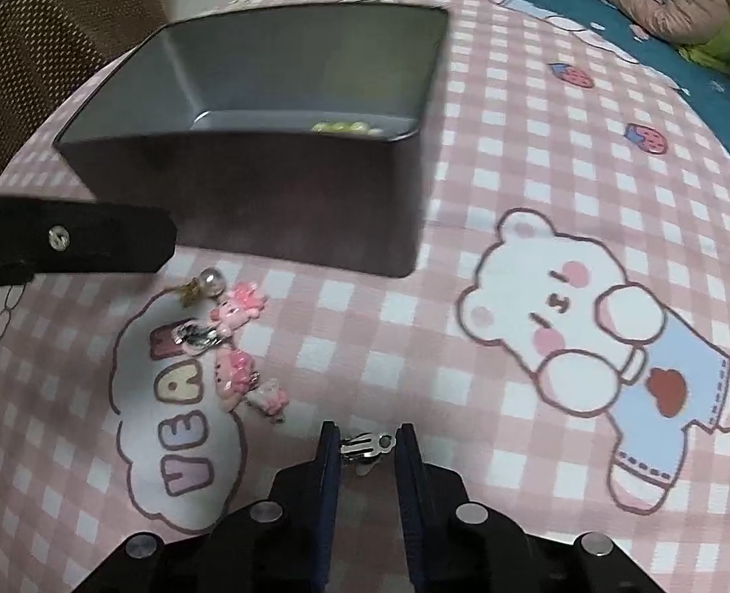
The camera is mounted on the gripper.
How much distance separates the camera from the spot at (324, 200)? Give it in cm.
12.3 cm
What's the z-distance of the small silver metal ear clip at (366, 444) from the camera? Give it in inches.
4.9 in
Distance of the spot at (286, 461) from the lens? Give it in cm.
12.7 cm
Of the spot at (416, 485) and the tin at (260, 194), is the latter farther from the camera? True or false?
true
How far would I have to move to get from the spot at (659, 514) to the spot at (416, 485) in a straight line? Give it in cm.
10.3 cm
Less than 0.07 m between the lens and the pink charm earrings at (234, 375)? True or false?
false
